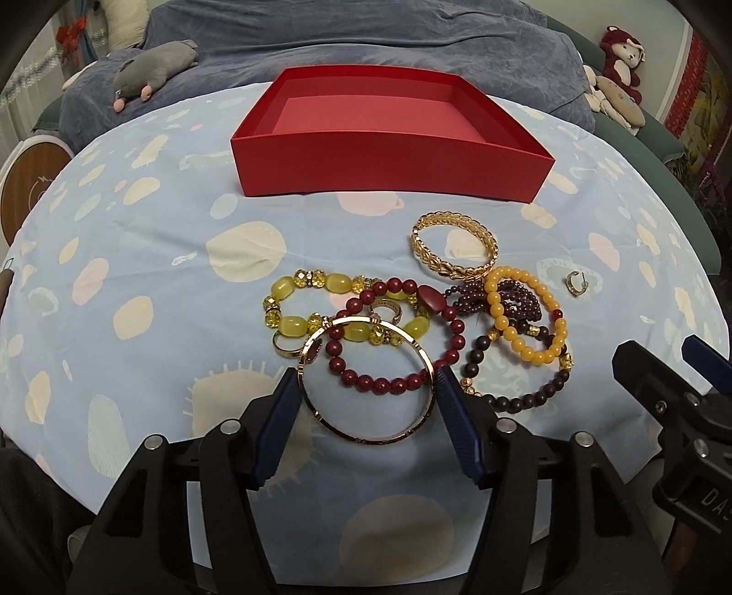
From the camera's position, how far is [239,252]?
6.31 inches

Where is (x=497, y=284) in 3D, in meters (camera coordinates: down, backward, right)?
(-0.007, -0.150, 0.075)

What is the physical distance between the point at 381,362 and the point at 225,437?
81 mm

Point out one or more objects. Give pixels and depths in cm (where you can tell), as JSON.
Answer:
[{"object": "grey plush mouse", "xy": [153, 71]}, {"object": "yellow stone bracelet", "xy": [293, 293]}, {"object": "empty red box", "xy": [389, 165], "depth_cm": 17.6}, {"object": "amber bead bracelet", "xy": [526, 316]}, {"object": "small gold ring", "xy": [574, 282]}, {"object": "gold chain cuff", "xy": [453, 250]}]

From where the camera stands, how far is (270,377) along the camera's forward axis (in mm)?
123

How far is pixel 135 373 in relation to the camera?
113 millimetres

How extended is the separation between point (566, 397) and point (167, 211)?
12.12 inches

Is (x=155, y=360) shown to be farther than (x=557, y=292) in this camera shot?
No

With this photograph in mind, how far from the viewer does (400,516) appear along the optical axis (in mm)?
93

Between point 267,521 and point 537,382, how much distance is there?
15.0 centimetres

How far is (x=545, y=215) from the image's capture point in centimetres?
20.4

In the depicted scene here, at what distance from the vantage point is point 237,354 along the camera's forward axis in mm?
127

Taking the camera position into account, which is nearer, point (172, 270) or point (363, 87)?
point (172, 270)

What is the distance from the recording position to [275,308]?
0.456 feet

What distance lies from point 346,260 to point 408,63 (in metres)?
0.905

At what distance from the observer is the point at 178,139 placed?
250mm

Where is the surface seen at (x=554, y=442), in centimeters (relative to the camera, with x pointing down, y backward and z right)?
(4.5, -6.4, 5.8)
